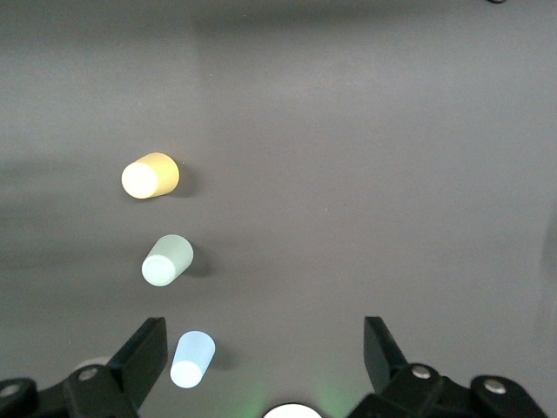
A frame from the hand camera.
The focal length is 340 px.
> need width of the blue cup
6.9 cm
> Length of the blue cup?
10.5 cm
